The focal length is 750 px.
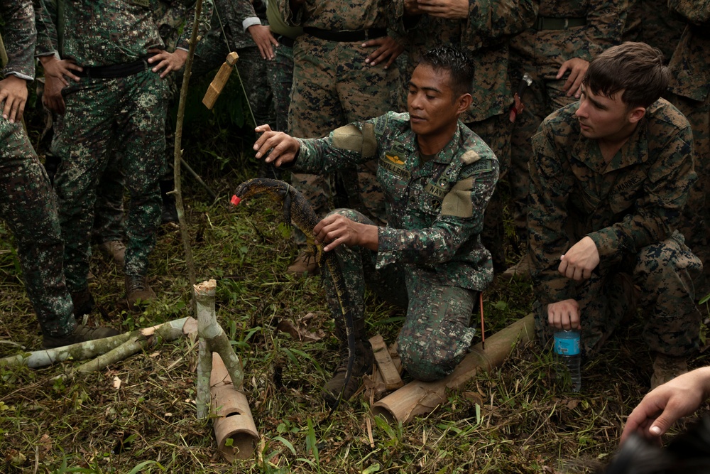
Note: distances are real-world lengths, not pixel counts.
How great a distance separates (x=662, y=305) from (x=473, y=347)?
0.90m

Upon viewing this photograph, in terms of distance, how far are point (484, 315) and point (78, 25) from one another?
8.92ft

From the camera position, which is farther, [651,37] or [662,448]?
[651,37]

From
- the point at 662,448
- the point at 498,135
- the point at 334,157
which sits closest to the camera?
the point at 662,448

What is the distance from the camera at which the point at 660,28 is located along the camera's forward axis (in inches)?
183

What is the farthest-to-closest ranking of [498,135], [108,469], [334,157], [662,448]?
[498,135] > [334,157] > [108,469] > [662,448]

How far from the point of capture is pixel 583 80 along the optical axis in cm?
337

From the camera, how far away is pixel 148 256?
4688mm

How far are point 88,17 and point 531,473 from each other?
10.5 ft

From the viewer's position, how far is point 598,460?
3.04 metres

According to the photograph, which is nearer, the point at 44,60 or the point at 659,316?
the point at 659,316

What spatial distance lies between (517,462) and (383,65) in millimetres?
2540

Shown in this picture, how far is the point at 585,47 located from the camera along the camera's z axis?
4.24 metres

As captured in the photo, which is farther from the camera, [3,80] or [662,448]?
[3,80]

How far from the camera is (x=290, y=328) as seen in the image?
4.04 m

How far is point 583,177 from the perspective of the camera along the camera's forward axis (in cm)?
362

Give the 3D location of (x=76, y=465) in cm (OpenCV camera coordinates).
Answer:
(-113, 93, 305)

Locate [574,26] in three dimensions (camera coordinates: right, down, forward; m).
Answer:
(1.26, -1.21, 4.32)

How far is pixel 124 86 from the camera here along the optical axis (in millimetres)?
4176

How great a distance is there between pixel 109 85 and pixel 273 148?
4.47 feet

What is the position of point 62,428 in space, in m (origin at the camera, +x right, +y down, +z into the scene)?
(-1.29, 0.85, 3.32)

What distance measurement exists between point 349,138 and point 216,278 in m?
1.49

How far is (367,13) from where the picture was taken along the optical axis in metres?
4.45
